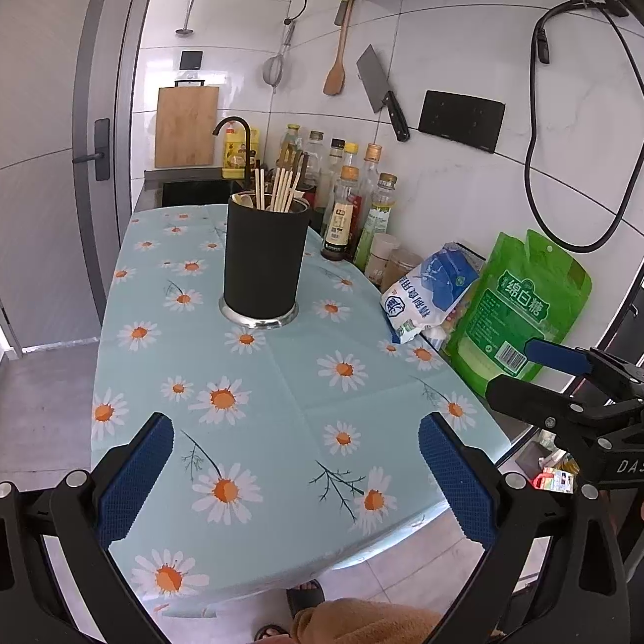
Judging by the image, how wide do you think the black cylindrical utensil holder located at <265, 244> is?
10.1 cm, roughly.
